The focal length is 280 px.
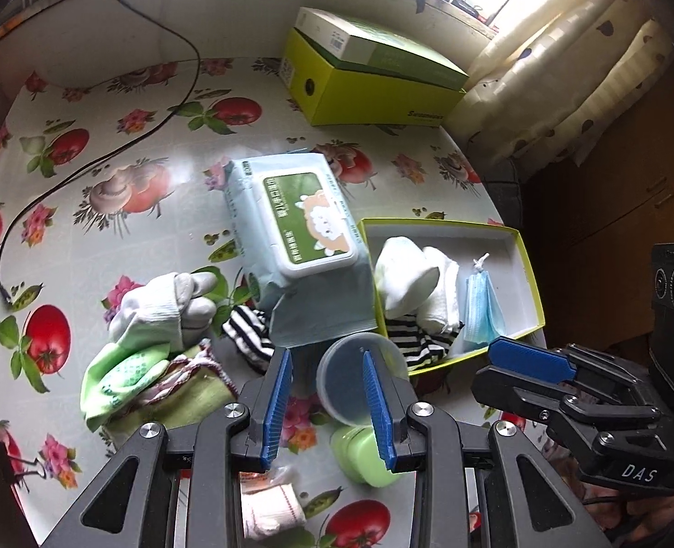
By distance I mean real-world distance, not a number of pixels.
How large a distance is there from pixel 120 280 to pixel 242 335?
13.7cm

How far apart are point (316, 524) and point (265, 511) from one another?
0.075 m

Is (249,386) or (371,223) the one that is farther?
(371,223)

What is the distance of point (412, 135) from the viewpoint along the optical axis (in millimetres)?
422

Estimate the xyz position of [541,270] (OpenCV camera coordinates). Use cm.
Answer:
(79.5, -2.0, 88.9)

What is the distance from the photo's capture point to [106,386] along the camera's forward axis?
12.6 cm

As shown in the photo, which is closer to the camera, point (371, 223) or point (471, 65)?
point (371, 223)

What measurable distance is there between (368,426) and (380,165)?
31.6cm

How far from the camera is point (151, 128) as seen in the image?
0.872 feet

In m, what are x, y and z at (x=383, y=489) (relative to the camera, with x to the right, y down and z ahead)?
(0.048, 0.211, 0.216)

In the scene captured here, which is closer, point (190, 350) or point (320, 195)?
point (190, 350)

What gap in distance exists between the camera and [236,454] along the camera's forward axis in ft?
0.206

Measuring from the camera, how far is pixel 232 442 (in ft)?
0.219

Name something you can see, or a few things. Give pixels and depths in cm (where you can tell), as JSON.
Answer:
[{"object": "clear round tub", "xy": [345, 389]}, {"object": "curtain", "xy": [578, 68]}, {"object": "yellow-green carton", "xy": [372, 91], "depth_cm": 32.2}, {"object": "white bandage roll", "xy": [271, 509], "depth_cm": 15.0}, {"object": "grey glove", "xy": [165, 297], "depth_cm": 17.7}, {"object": "black cable", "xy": [97, 161]}]

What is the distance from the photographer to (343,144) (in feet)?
1.158

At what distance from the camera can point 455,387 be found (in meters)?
0.281

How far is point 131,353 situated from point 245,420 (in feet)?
0.502

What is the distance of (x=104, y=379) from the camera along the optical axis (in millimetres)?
131
